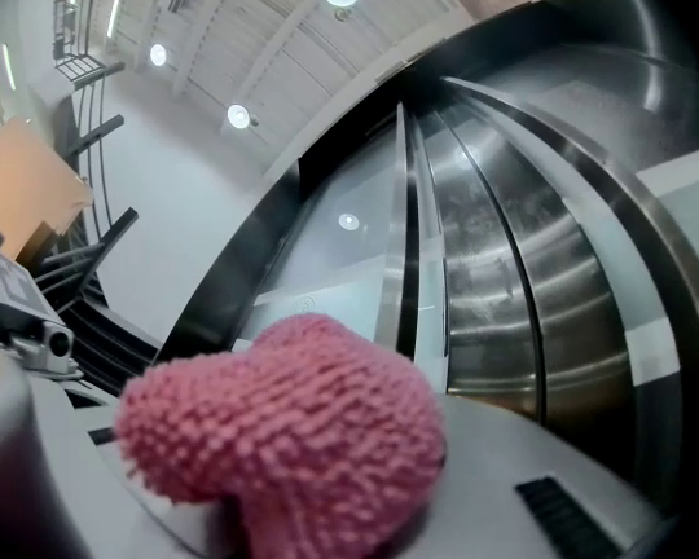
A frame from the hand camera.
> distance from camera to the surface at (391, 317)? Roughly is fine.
approximately 17 centimeters
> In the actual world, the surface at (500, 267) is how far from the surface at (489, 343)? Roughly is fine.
approximately 9 centimeters
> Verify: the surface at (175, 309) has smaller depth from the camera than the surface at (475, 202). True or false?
false
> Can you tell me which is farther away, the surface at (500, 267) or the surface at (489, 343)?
the surface at (500, 267)
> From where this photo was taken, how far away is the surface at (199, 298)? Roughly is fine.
approximately 66 centimeters
